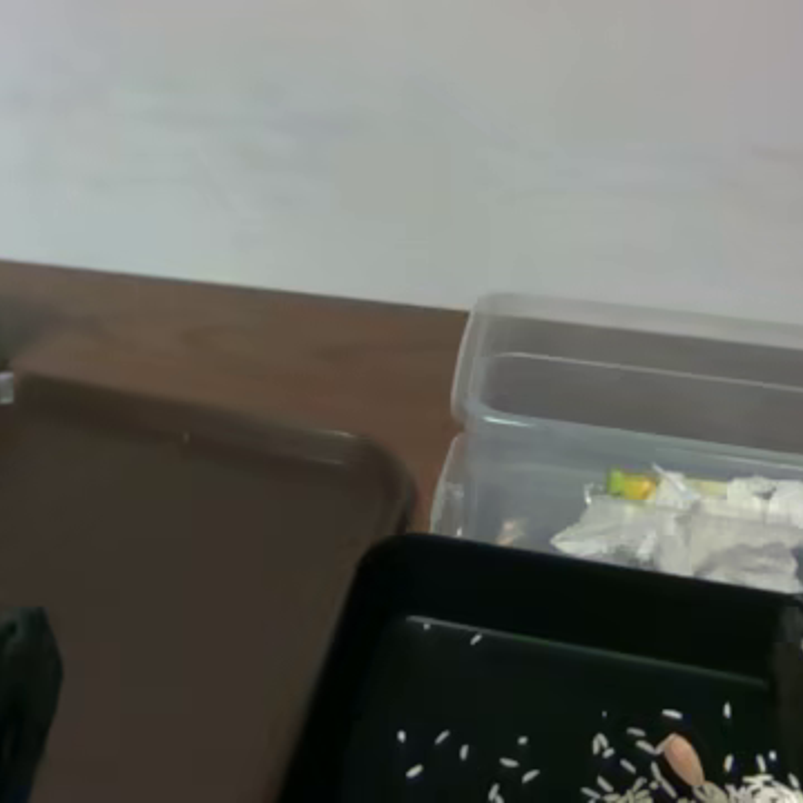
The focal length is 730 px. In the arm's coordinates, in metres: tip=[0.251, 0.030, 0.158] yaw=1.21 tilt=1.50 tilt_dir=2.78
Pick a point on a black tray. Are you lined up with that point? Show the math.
Black tray: pixel (612, 643)
Where the gripper would land if it went straight down: below the picture
Error right in the picture ~ 0.094 m
Error up in the picture ~ 0.155 m
Picture right, in the arm's axes = (cos(yaw), sin(yaw)) = (cos(1.21), sin(1.21)) = (0.353, 0.936)
Picture up, in the arm's axes = (-sin(yaw), cos(yaw)) = (-0.936, 0.353)
Move = error right * picture right + error up * picture up = 0.094 * (0.353, 0.936) + 0.155 * (-0.936, 0.353) = (-0.112, 0.143) m
Goal = tip + move = (0.251, 0.030) + (-0.112, 0.143) = (0.139, 0.173) m
Length of the move = sqrt((-0.112)**2 + 0.143**2) = 0.182 m
Lined up (within 0.02 m)? 0.182 >= 0.02, so no
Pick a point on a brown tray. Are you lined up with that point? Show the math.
Brown tray: pixel (170, 520)
Where the gripper would land if it went straight down: below the picture
Error right in the picture ~ -0.113 m
Error up in the picture ~ 0.223 m
Picture right, in the arm's axes = (cos(yaw), sin(yaw)) = (cos(1.21), sin(1.21)) = (0.353, 0.936)
Picture up, in the arm's axes = (-sin(yaw), cos(yaw)) = (-0.936, 0.353)
Move = error right * picture right + error up * picture up = -0.113 * (0.353, 0.936) + 0.223 * (-0.936, 0.353) = (-0.249, -0.027) m
Goal = tip + move = (0.251, 0.030) + (-0.249, -0.027) = (0.002, 0.003) m
Length of the move = sqrt((-0.249)**2 + (-0.027)**2) = 0.250 m
Lined up (within 0.02 m)? 0.250 >= 0.02, so no
